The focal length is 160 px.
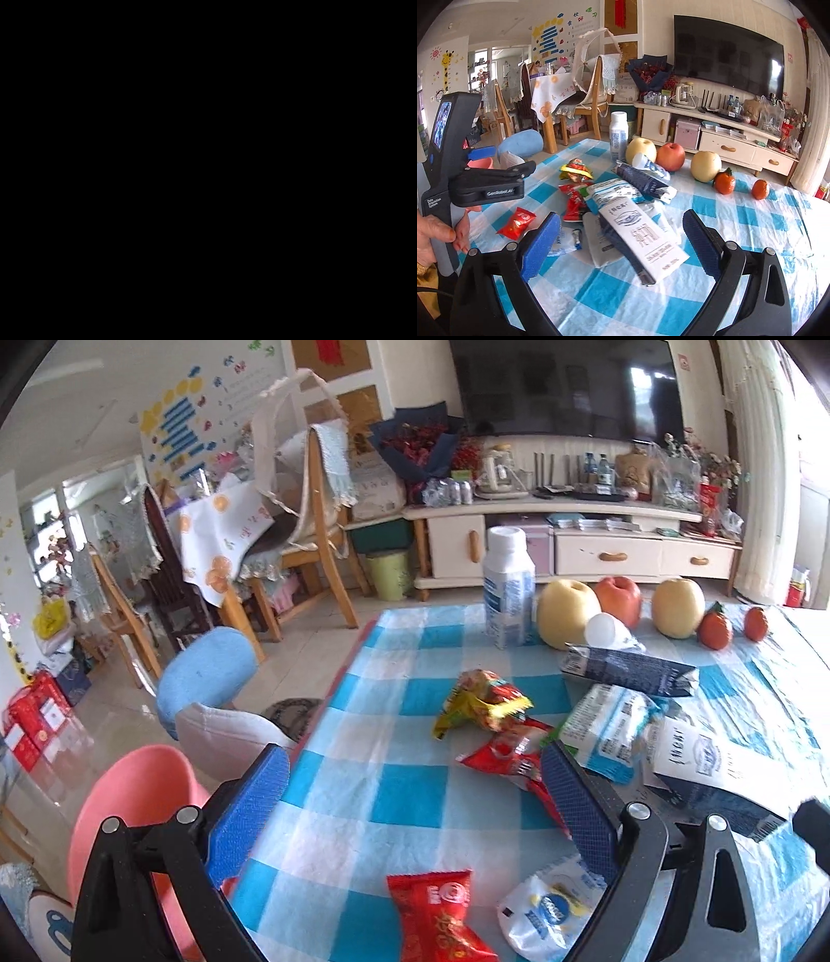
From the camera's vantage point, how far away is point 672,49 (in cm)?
117.8

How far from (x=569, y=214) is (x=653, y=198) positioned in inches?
5.80

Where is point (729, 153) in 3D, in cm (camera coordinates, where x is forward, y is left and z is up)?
(115.8, -95.5, 12.9)

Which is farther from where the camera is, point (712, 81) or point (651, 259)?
point (712, 81)

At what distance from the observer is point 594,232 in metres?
0.220

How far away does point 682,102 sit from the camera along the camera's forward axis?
1.226m

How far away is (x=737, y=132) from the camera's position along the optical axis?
1.094 m

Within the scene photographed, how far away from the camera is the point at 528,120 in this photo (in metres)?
1.471

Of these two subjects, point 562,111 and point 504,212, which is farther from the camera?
point 562,111

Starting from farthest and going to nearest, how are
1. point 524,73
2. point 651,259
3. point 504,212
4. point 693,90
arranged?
point 693,90 → point 524,73 → point 504,212 → point 651,259

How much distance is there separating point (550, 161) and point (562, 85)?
3.675 ft

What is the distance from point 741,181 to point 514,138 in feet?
2.969

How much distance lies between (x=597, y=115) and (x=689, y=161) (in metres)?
1.452

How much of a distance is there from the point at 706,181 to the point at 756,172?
1323mm

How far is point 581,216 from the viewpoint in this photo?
25.1 cm

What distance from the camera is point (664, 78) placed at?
1.250m

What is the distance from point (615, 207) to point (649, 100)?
1.259 m

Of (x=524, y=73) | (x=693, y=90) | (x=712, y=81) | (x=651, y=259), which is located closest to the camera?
(x=651, y=259)

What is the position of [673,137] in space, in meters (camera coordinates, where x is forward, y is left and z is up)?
(1.395, -0.491, 0.284)

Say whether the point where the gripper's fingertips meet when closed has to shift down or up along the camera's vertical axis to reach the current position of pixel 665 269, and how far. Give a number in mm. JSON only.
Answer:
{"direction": "down", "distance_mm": 69}

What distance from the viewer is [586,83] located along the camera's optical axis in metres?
1.286

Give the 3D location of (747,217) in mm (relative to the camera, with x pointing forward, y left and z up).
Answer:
(244, -268, -104)

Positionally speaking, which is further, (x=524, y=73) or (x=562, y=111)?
(x=562, y=111)

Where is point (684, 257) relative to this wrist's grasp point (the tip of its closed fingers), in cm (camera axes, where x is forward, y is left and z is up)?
(2.1, -7.1, -6.5)

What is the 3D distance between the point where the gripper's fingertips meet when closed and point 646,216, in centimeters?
9.0

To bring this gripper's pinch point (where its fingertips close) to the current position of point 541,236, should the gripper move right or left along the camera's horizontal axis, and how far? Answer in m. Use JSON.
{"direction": "left", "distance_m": 0.049}

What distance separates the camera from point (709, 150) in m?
1.230
